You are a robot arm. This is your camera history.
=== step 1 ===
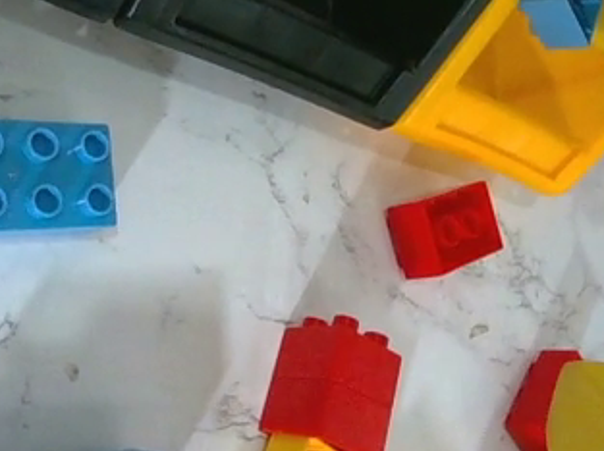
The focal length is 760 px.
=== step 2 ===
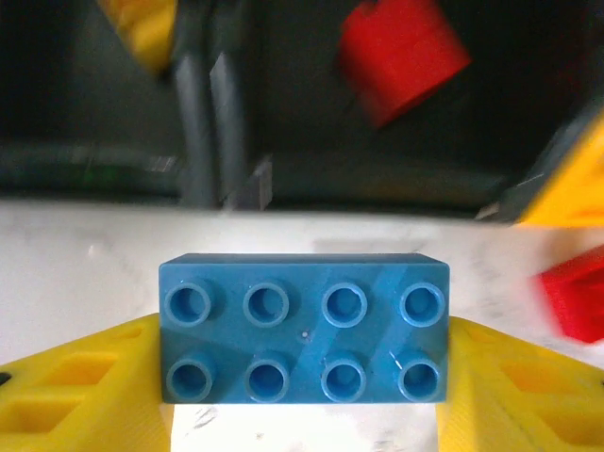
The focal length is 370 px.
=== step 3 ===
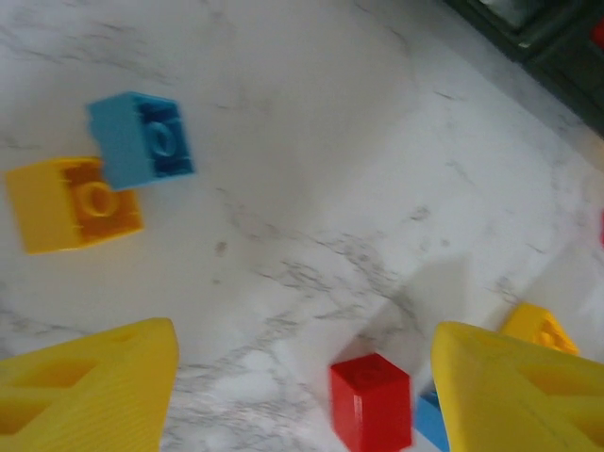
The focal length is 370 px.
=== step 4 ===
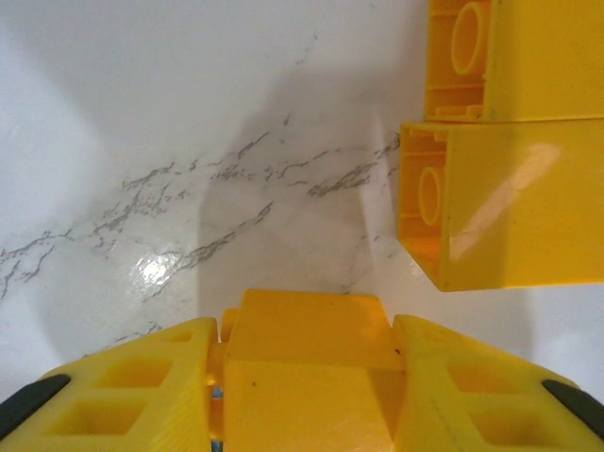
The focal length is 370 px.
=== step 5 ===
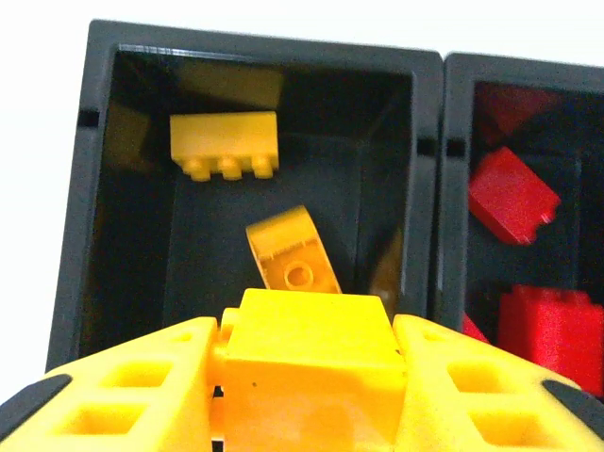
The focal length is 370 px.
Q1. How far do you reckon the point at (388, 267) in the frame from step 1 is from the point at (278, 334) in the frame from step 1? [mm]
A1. 68mm

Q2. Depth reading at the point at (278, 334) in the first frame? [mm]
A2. 284mm

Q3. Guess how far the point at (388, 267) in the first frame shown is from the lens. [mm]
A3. 328mm

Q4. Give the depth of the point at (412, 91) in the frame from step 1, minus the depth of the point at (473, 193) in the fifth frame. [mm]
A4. 101mm

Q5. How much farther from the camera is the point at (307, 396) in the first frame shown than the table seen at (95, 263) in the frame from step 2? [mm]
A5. 93mm

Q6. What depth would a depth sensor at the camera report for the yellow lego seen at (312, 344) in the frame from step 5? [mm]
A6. 77mm

